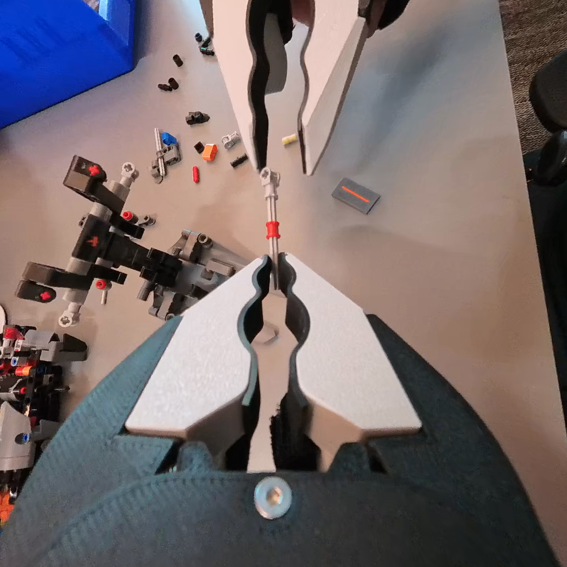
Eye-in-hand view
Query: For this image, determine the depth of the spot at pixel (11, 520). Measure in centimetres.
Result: 4.8 centimetres or so.
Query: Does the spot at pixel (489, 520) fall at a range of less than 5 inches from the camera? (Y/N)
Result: Y
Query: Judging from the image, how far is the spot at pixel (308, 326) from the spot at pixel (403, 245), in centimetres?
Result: That's roughly 14.3 centimetres.
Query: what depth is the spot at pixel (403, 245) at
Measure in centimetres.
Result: The spot at pixel (403, 245) sits about 20.8 centimetres away.
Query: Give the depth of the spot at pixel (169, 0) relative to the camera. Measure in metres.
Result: The camera is 0.350 metres from the spot at pixel (169, 0).
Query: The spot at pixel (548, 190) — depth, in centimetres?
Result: The camera is 21.0 centimetres from the spot at pixel (548, 190).
